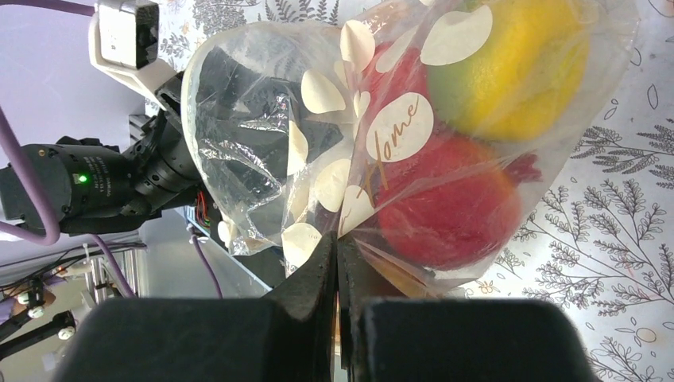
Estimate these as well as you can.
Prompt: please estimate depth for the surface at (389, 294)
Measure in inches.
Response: It's about 3.1 inches away.

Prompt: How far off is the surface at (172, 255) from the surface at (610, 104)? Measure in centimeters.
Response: Roughly 73.7 centimeters.

